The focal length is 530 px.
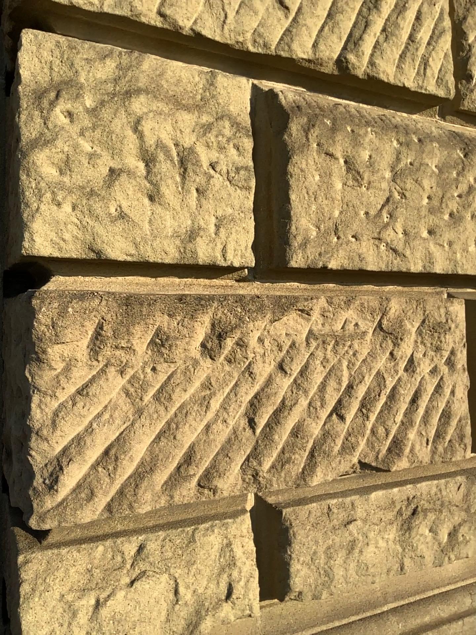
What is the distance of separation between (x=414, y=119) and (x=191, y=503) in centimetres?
115

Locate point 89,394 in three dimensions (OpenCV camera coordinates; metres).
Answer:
(-0.29, 0.16, 1.01)

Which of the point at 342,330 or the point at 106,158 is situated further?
the point at 342,330

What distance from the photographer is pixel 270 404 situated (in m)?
1.19

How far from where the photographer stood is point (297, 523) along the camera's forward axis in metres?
1.23

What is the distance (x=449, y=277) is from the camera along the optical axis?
4.71ft

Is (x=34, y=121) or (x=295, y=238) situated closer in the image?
(x=34, y=121)

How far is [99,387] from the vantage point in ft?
3.35

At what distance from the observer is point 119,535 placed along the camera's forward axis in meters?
1.08

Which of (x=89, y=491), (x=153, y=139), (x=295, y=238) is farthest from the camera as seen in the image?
(x=295, y=238)

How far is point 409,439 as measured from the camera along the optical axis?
4.47ft

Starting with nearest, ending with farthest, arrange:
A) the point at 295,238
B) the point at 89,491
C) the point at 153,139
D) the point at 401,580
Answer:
the point at 89,491
the point at 153,139
the point at 295,238
the point at 401,580

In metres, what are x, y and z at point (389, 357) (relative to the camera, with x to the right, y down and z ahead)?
(0.39, 0.12, 1.35)

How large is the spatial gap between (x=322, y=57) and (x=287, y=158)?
0.98 ft

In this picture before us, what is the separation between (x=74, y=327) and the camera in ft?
3.23

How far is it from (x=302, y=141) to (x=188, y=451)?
75cm

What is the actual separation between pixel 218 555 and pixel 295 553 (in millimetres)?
207

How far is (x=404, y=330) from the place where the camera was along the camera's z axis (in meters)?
1.36

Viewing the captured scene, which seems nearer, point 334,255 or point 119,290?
point 119,290

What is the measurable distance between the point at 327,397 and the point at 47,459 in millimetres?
638

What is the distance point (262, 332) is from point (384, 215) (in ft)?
1.52

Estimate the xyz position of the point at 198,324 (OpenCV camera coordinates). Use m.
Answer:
(-0.08, 0.03, 1.11)

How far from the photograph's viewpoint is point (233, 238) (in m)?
1.17
